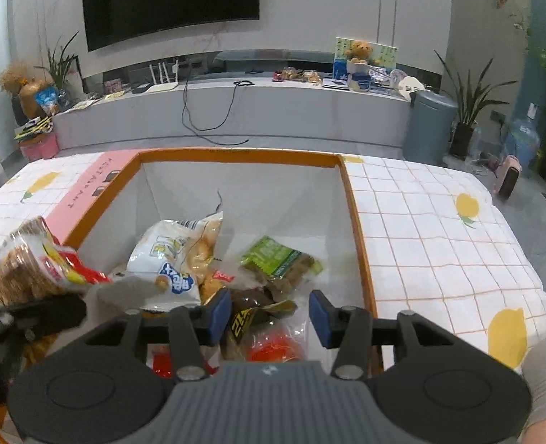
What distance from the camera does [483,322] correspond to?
0.221 meters

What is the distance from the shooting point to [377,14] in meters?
1.177

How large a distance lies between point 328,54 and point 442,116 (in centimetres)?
78.8

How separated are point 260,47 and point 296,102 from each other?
0.470 metres

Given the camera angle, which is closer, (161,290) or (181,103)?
(161,290)

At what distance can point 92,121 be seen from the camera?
1474mm

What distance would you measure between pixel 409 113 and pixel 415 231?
1.313 metres

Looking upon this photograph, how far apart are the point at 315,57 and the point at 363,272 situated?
5.506 ft

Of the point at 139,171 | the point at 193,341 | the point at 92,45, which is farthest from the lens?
the point at 92,45

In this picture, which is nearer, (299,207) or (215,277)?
(215,277)

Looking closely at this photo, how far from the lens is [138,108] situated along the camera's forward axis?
1.432m

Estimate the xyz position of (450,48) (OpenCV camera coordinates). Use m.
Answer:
(1.159, -1.154, 1.196)

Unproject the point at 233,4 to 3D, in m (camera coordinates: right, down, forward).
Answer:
(-0.219, -1.241, 1.146)

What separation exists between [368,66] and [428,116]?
468mm

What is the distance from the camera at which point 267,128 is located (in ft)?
4.919

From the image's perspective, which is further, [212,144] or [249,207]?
[212,144]

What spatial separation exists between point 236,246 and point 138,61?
1.859m

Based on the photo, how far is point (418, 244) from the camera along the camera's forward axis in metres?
0.316

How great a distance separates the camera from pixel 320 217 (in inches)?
11.71

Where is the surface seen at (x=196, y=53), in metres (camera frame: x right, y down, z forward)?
(-0.486, -1.093, 1.441)

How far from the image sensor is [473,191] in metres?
0.411

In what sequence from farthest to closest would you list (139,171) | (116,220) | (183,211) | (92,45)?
(92,45) → (183,211) → (139,171) → (116,220)

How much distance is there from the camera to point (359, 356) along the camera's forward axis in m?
0.062
